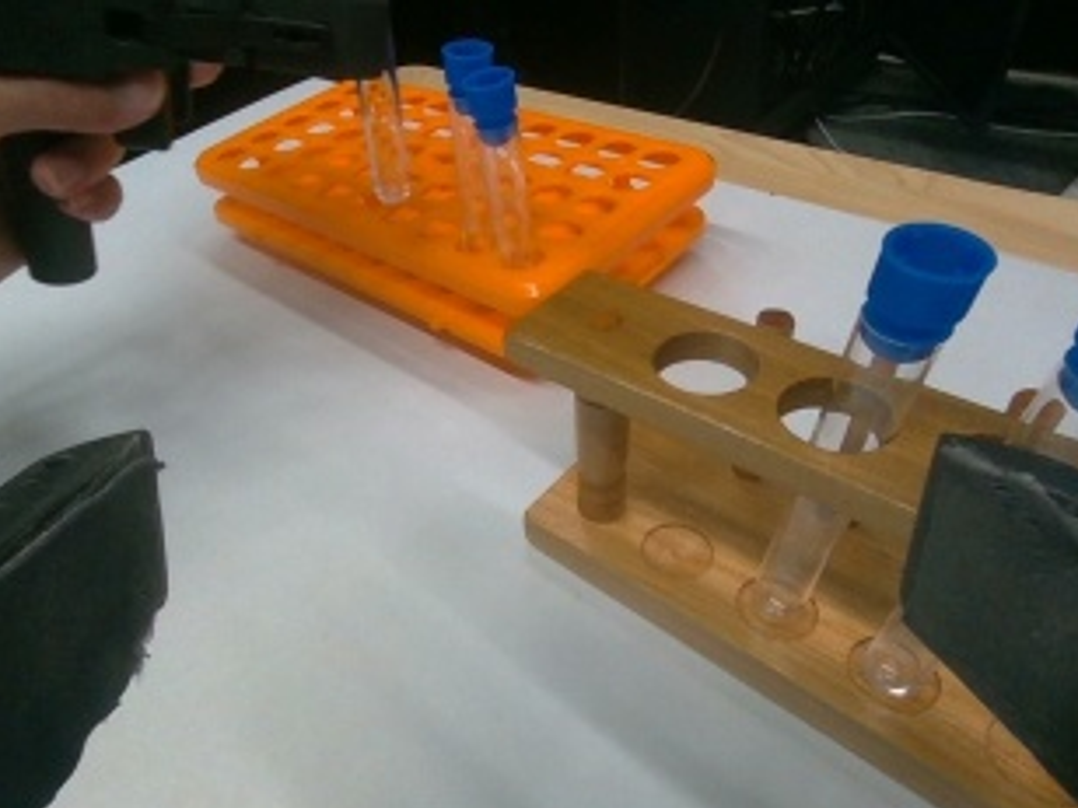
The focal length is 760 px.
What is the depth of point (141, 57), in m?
0.211
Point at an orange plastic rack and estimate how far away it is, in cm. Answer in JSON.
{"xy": [617, 183], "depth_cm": 31.9}
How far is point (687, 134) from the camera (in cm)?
49.0
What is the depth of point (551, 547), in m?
0.236
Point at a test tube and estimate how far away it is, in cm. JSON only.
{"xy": [488, 82], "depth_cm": 23.8}
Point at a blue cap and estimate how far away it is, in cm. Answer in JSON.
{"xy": [936, 260], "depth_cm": 12.3}
